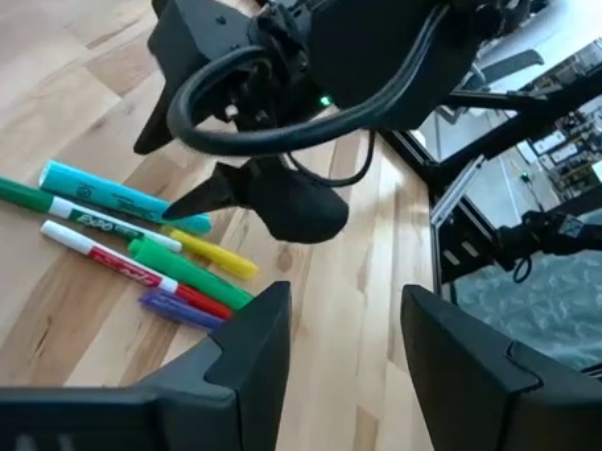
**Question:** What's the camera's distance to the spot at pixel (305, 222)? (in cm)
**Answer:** roughly 23.8 cm

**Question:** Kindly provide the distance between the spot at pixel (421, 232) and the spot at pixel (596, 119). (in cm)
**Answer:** roughly 493.9 cm

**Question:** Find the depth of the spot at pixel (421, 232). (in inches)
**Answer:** roughly 26.5 in

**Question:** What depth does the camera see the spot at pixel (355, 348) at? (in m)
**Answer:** roughly 0.419 m

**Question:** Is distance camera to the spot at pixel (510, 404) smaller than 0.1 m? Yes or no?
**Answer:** yes

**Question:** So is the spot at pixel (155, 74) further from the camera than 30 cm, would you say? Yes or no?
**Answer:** yes

